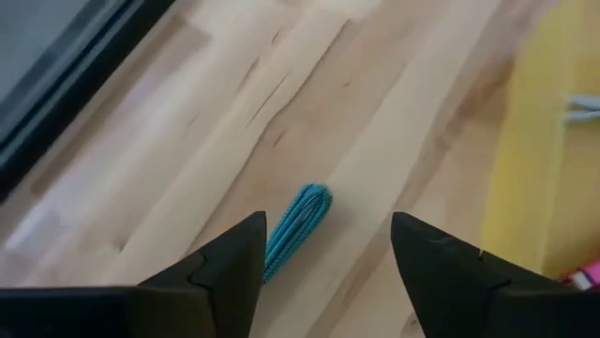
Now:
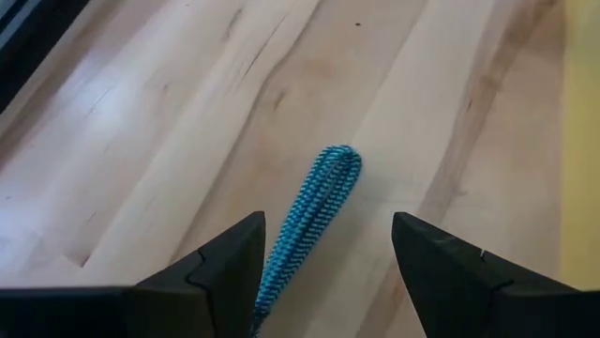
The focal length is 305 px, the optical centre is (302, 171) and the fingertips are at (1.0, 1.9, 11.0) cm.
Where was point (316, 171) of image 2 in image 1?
[297, 201]
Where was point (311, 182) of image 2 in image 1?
[293, 209]
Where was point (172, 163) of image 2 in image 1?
[192, 180]
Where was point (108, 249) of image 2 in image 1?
[140, 239]
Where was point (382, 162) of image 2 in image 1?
[350, 197]
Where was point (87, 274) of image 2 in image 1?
[123, 258]
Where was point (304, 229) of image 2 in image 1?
[283, 243]
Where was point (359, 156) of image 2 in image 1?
[329, 194]
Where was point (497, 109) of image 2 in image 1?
[444, 166]
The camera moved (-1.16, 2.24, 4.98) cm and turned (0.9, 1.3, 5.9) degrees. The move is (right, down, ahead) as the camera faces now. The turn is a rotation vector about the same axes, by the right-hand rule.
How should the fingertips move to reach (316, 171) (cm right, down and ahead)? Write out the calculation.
Match in image 1: (297, 201)
Lens distortion: small
Corrected for the turn = (297, 201) rotated by (-0.9, -1.3, -5.9) degrees = (293, 207)
Parallax in y = 207 − 171 = 36 px
Pixels from centre = 207 − 171 = 36 px
Depth = (focal length × move down − pixels from centre × move ahead) ÷ parallax = (305 × 2.24 − 36 × 4.98) ÷ 36 = (683.2 − 179.28) ÷ 36 = 503.92 ÷ 36 = 14.0 cm
Right of the camera = (x − centre x) × depth ÷ focal length = (316 − 302) × 14.0 ÷ 305 = 0.6 cm
Down from the camera = (y − centre y) × depth ÷ focal length = (171 − 171) × 14.0 ÷ 305 = 0.0 cm
Offset = (right, down, depth) − fingertips = (0.6, 0.0, 14.0) − (1.0, 1.9, 11.0) = (-0.4, -1.9, 3.0) cm
Would closing now pinch that exact spot? no
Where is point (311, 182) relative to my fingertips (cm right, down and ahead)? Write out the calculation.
Match in image 1: (293, 209)
Lens distortion: small
Corrected for the turn = (293, 209) rotated by (-0.9, -1.3, -5.9) degrees = (290, 215)
Parallax in y = 215 − 182 = 33 px
Pixels from centre = 215 − 171 = 44 px
Depth = (focal length × move down − pixels from centre × move ahead) ÷ parallax = (305 × 2.24 − 44 × 4.98) ÷ 33 = (683.2 − 219.12) ÷ 33 = 464.08 ÷ 33 = 14.1 cm
Right of the camera = (x − centre x) × depth ÷ focal length = (311 − 302) × 14.1 ÷ 305 = 0.4 cm
Down from the camera = (y − centre y) × depth ÷ focal length = (182 − 171) × 14.1 ÷ 305 = 0.5 cm
Offset = (right, down, depth) − fingertips = (0.4, 0.5, 14.1) − (1.0, 1.9, 11.0) = (-0.6, -1.4, 3.1) cm
Would closing now pinch that exact spot? no
